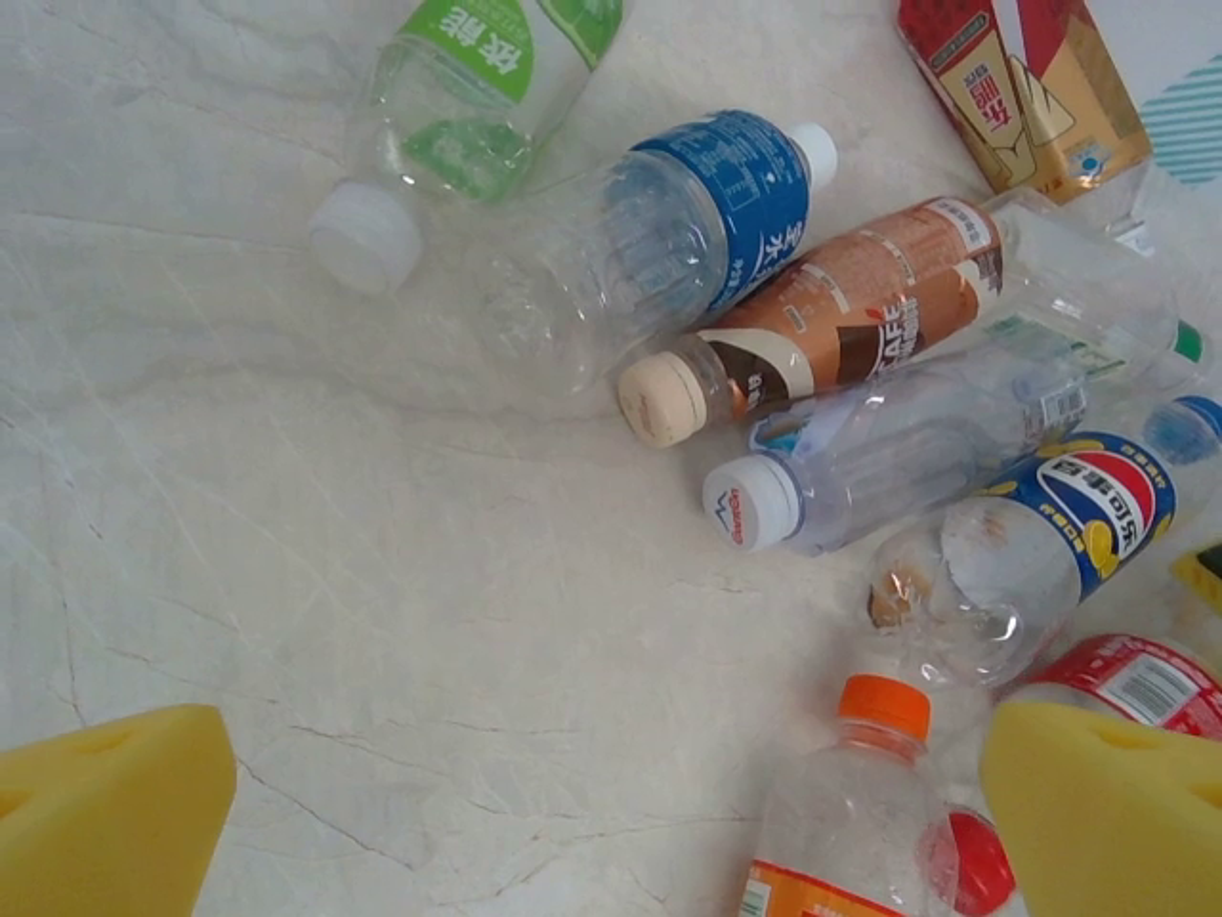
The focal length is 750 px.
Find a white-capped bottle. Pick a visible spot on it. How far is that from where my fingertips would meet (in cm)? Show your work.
Where the fingertips would meet: pixel (606, 744), depth ≈ 9.3 cm
White-capped bottle: pixel (478, 81), depth ≈ 23.0 cm
Ahead = object depth - fingertip depth = 23.0 - 9.3 = 13.7 cm
Right of the fingertips ≈ -3.8 cm
Down from the fingertips ≈ -15.2 cm
Total distance = √(ahead² + right² + down²) = √(13.7² + (-3.8)² + (-15.2)²) = 20.8 cm
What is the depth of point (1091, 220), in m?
0.368
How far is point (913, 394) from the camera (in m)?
0.287
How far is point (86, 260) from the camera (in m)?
0.226
